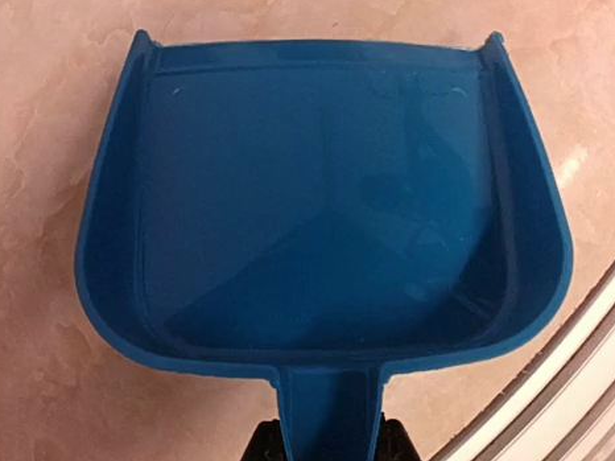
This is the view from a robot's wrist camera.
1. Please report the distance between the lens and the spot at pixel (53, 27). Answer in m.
0.183
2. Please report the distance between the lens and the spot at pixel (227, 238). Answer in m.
0.120
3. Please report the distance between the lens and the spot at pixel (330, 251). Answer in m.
0.119
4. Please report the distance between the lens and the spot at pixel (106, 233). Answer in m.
0.107
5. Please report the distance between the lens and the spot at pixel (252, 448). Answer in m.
0.083
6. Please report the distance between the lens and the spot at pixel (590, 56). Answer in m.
0.179
